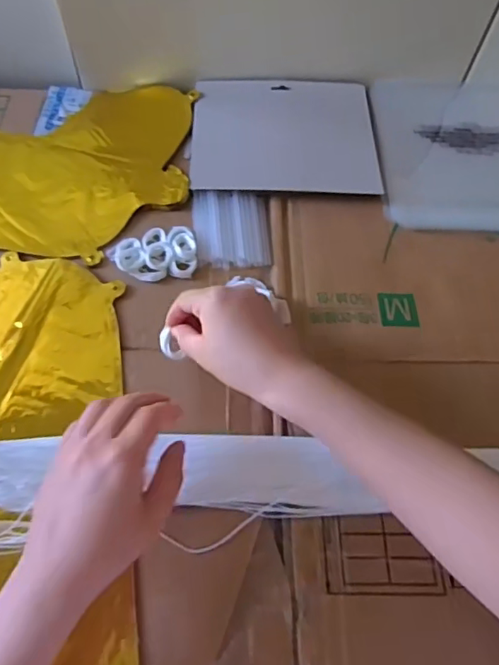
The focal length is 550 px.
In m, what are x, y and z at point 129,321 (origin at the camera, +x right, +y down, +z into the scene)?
(-0.107, -0.015, 0.494)

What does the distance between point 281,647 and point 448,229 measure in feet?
1.242

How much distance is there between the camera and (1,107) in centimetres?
59.7

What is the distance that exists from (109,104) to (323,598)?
52.1cm

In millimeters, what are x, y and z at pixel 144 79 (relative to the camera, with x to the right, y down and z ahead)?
(-127, -307, 621)

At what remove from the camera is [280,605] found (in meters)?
0.427

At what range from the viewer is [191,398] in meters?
0.467

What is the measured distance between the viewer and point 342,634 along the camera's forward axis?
42.2 centimetres

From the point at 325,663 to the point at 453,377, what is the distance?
0.742 ft

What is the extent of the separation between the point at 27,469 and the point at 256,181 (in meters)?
0.333

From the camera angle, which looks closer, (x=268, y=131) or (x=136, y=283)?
(x=136, y=283)

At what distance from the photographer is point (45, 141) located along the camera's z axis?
57.2 centimetres

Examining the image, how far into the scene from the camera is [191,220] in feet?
1.744

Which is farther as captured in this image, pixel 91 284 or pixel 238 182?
pixel 238 182

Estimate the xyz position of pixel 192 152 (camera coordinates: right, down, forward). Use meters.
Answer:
(-0.061, -0.196, 0.567)

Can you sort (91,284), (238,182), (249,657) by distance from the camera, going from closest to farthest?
(249,657) < (91,284) < (238,182)

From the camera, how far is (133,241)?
0.519 metres

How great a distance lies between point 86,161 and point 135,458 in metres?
0.346

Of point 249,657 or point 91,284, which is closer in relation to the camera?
point 249,657

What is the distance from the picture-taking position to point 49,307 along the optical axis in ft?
1.601

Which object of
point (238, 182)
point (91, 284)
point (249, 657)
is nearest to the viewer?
point (249, 657)

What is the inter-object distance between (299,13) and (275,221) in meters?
0.282

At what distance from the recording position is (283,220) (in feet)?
1.793
